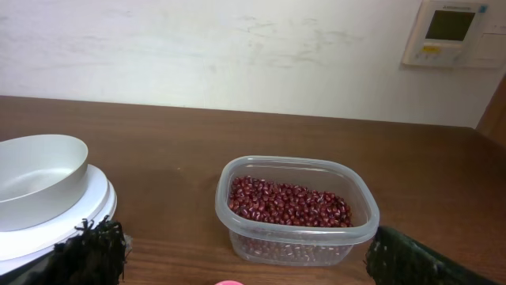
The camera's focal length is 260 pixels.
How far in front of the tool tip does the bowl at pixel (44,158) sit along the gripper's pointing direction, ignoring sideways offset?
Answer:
7.9in from the fingertips.
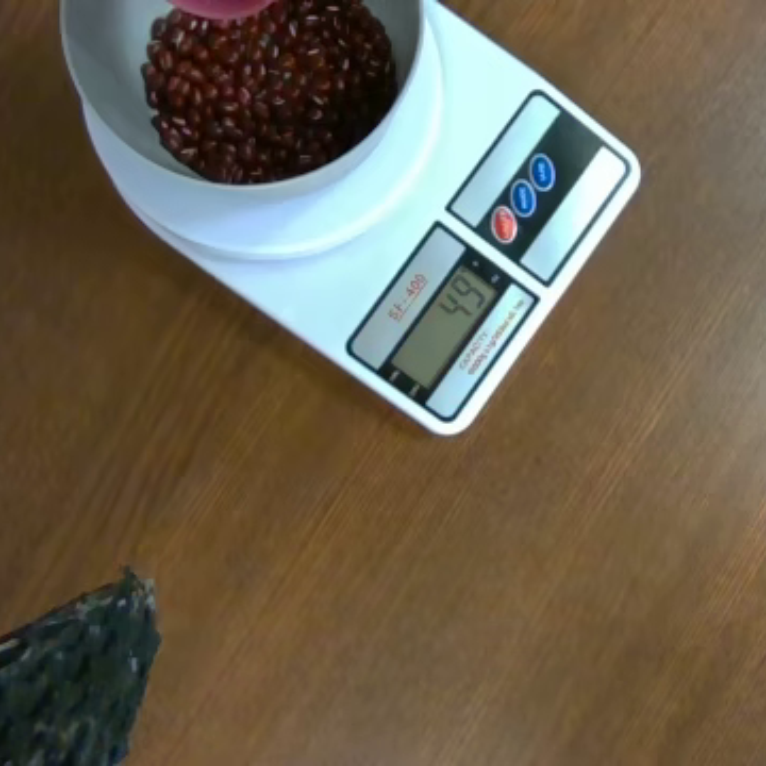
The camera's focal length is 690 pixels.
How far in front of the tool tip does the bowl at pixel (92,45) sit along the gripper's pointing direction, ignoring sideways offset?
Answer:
7.7in from the fingertips.
